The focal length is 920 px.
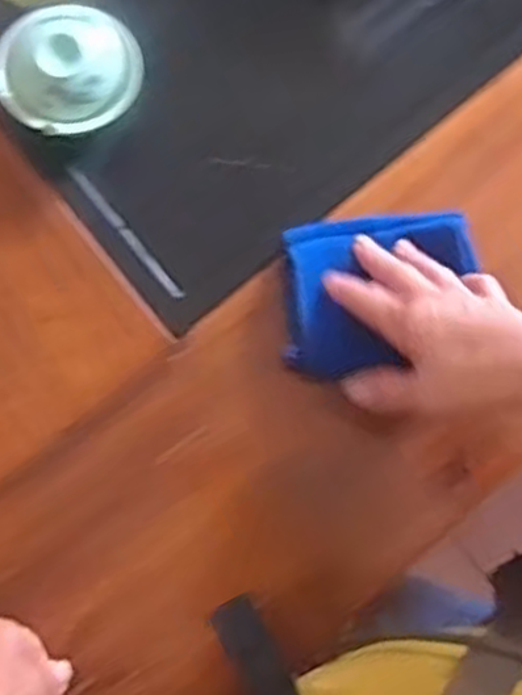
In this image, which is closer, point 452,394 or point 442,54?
point 452,394

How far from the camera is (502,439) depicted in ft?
1.904

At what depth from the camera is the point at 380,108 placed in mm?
698

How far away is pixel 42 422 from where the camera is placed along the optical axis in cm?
59.6

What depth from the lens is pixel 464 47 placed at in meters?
0.685

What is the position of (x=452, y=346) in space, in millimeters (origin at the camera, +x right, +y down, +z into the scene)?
(101, -2, 500)

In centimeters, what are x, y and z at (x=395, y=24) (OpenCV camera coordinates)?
(10.0, -24.1, 66.9)

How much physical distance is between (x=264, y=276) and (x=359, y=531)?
17.3 centimetres

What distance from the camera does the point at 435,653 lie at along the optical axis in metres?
0.439

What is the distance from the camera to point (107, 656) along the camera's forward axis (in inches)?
23.28

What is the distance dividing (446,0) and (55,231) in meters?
0.335

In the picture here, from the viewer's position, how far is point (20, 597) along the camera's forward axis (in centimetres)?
58.2

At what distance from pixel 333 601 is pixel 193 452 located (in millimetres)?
128

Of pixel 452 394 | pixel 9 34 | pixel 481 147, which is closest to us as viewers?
pixel 452 394

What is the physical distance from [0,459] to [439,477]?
0.278m

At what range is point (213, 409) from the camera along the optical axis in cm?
60.9

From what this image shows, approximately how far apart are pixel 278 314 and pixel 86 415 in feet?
0.463

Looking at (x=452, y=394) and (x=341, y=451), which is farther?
(x=341, y=451)

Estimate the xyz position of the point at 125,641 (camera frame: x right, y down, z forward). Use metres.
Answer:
(-0.086, 0.182, 0.595)

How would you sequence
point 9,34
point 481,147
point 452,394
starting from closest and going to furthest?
point 452,394
point 9,34
point 481,147

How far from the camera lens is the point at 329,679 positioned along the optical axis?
0.436 meters

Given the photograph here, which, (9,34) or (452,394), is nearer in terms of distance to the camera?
(452,394)
